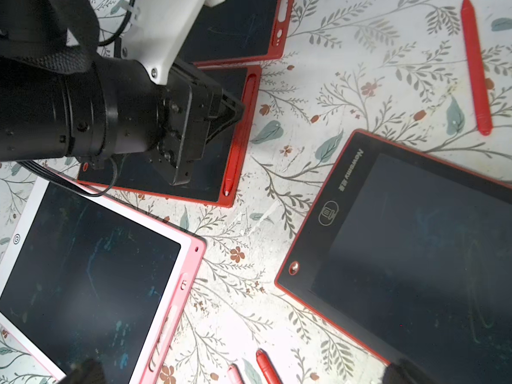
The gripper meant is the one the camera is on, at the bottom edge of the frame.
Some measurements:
Question: Check the wrist cam and decide if the hand goes up or down to aim at the red stylus near 469,16.
Answer: Up

Question: How far is the pink tablet near 88,292 in front of your fingers, counting only the gripper's forward direction, in cm? Round it.
Answer: 18 centimetres

Question: The red stylus near 469,16: how far in front of the fingers, along the direction the hand points, in cm? Round it.
Answer: 22 centimetres

Question: Looking at the image, is the red stylus near 469,16 situated on the gripper's left or right?
Answer: Right

Question: side-to-side offset of the pink tablet near 88,292 from fingertips
Report lengths in cm. Round it.
Answer: 18 centimetres to the left

